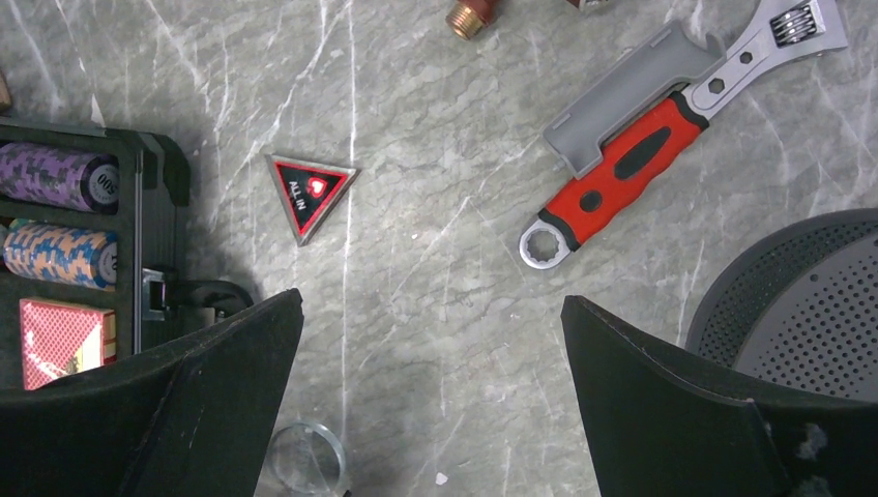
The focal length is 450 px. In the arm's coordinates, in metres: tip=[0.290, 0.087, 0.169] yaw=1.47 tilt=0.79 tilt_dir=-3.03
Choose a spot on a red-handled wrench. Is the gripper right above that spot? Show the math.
Red-handled wrench: pixel (794, 30)
Going straight down, the gripper lands at: (488, 249)
Gap right in the image ≈ 0.170 m
Gap up in the image ≈ 0.127 m
Image right, in the arm's axes = (cos(yaw), sin(yaw)) = (cos(1.47), sin(1.47)) = (0.101, 0.995)
Image up, in the arm's axes = (-sin(yaw), cos(yaw)) = (-0.995, 0.101)
Move = gap right · image right + gap up · image up = 0.170 · (0.101, 0.995) + 0.127 · (-0.995, 0.101) = (-0.109, 0.182) m
Target = tip + move = (0.290, 0.087) + (-0.109, 0.182) = (0.181, 0.269) m
Distance to move = √((-0.109)² + 0.182²) = 0.212 m
Lined up (within 0.02 m)? 0.212 ≥ 0.02, so no
